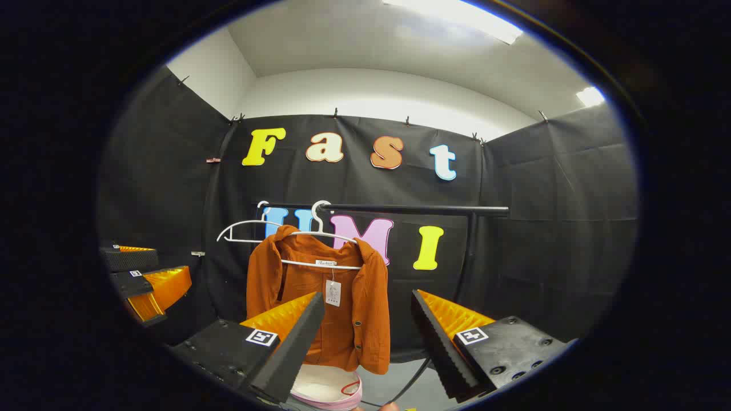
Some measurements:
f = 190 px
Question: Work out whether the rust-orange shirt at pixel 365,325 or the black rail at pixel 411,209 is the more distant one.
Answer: the rust-orange shirt

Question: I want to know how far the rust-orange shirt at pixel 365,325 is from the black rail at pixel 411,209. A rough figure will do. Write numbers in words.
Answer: sixteen inches

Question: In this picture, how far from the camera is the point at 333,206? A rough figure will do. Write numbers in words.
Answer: seventeen inches

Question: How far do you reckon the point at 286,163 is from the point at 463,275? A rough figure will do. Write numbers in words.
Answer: forty-one inches

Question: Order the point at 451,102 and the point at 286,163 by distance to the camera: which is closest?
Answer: the point at 286,163

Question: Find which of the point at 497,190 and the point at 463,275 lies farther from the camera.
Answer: the point at 497,190

